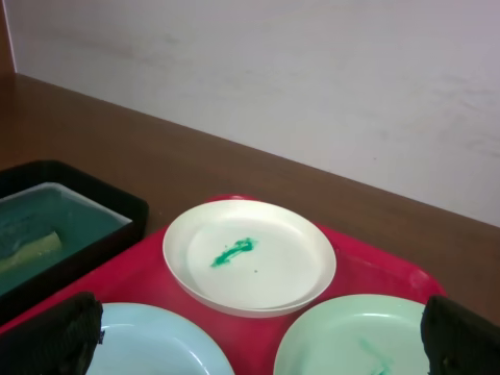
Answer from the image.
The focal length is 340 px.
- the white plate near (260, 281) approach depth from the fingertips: 0.208 m
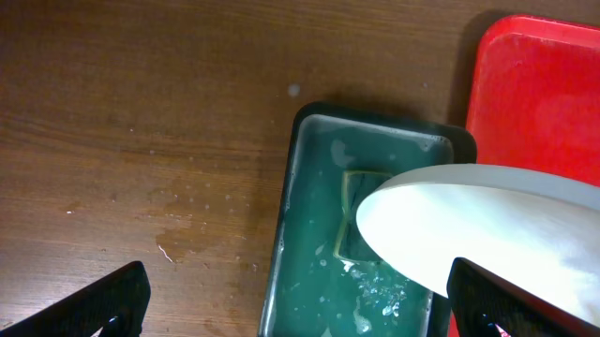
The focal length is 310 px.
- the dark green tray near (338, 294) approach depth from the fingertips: 0.167 m
